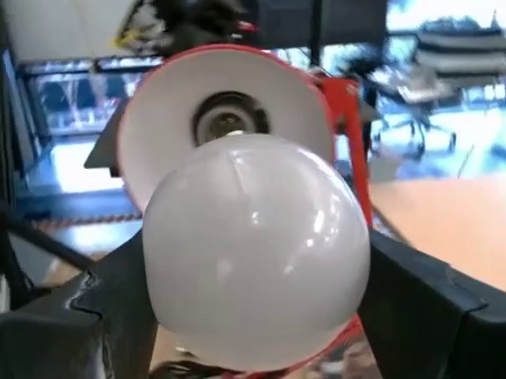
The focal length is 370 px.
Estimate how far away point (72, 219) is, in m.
2.594
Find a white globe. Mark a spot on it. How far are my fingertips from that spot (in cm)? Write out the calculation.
Where the fingertips would meet: pixel (258, 237), depth ≈ 10.9 cm
White globe: pixel (255, 230), depth ≈ 8.1 cm
Forward = object depth − fingertip depth = 8.1 − 10.9 = -2.8 cm
Right of the fingertips ≈ -0.3 cm
Down from the fingertips ≈ -0.6 cm
Straight-line distance = √(forward² + right² + down²) = √((-2.8)² + (-0.3)² + (-0.6)²) = 2.9 cm
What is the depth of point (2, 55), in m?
2.512
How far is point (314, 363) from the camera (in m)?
0.579
